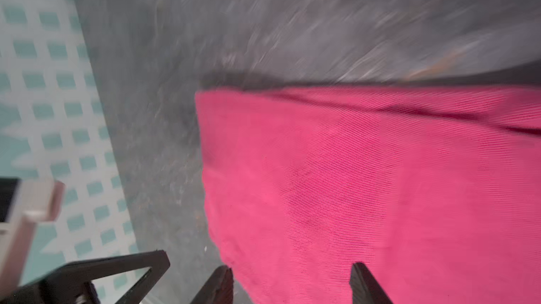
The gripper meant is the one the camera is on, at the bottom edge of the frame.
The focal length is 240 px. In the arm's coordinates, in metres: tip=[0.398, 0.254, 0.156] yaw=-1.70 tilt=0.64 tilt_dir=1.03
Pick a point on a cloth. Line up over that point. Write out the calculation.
Cloth: at (416, 202)
Spot straight below the gripper: (377, 190)
Gap right in the picture ≈ 0.028 m
Gap up in the picture ≈ -0.004 m
Picture right, in the arm's axes = (cos(yaw), sin(yaw)) = (cos(-1.70), sin(-1.70)) = (-0.129, -0.992)
Picture up, in the arm's axes = (-sin(yaw), cos(yaw)) = (0.992, -0.129)
Move = gap right × picture right + gap up × picture up = 0.028 × (-0.129, -0.992) + (-0.004) × (0.992, -0.129) = (-0.008, -0.027) m
Target = tip + move = (0.398, 0.254) + (-0.008, -0.027) = (0.390, 0.227) m
Length of the move = √((-0.008)² + (-0.027)²) = 0.028 m
Lined up before moving (within 0.02 m)? 0.028 ≥ 0.02, so no
